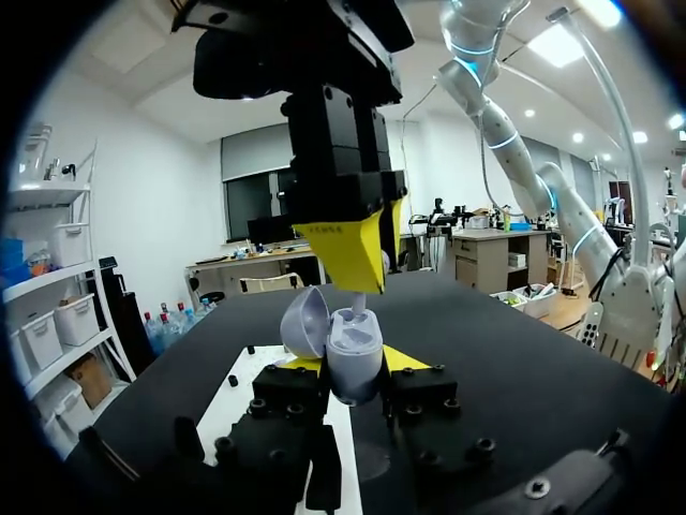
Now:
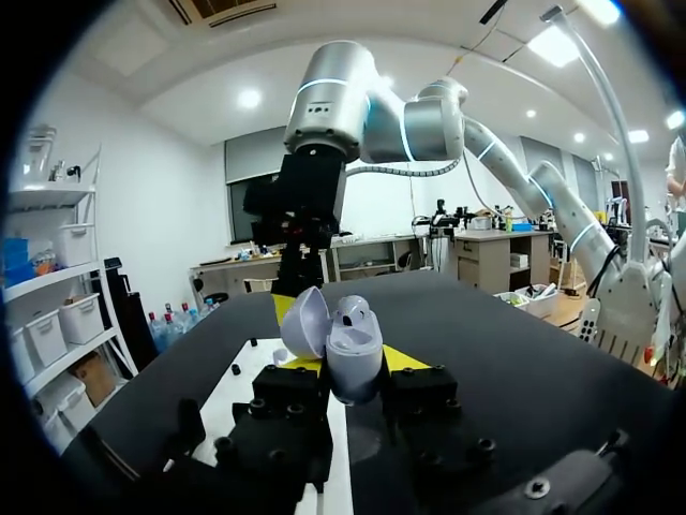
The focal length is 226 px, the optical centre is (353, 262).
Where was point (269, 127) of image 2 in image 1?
[267, 124]
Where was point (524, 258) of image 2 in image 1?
[522, 257]
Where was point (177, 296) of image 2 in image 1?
[173, 296]
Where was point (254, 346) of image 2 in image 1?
[251, 354]
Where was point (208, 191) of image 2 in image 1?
[203, 189]
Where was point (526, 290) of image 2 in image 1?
[524, 289]
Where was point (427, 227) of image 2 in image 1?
[424, 226]
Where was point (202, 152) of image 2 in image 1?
[197, 150]
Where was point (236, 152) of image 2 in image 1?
[232, 150]
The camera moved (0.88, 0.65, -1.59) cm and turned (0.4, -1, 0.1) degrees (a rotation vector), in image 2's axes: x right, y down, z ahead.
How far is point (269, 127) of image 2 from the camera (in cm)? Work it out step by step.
Same point in image 1: (267, 124)
Lens distortion: too large to triangulate
Depth ~ 255.2 cm
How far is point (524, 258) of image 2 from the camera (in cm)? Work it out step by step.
Same point in image 1: (522, 257)
Lens distortion: too large to triangulate
Depth ~ 164.1 cm
